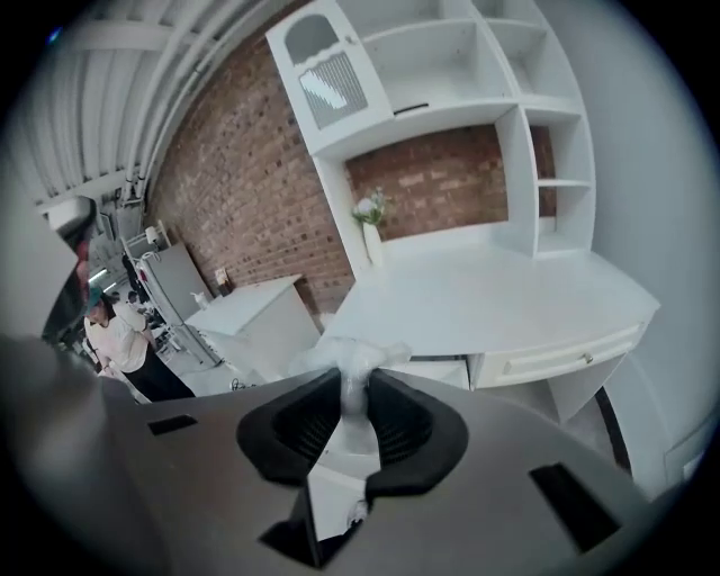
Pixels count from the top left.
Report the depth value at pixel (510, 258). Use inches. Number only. 19.1
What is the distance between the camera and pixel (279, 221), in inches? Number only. 39.4
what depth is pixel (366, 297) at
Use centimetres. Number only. 56.9
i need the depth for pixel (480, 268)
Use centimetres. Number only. 49.9
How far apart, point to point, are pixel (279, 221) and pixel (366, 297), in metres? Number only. 0.825
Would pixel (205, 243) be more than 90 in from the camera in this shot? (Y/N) N
